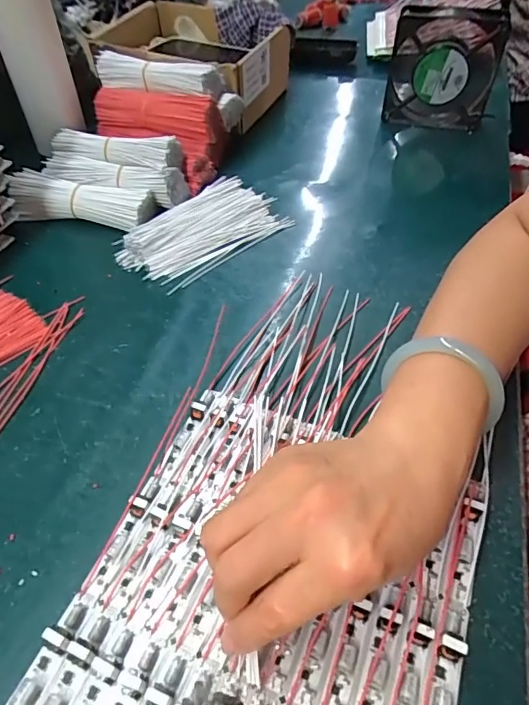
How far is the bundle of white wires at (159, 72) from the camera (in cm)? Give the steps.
Edges: (96, 67), (224, 81)
True size ≈ 14.4 cm
Apparent size = √((224 - 96)² + (81 - 67)²) = 129 px
Focal length ≈ 480 px
Distance = focal length × true size / apparent size = 480 × 14.4 / 129 = 53.6 cm
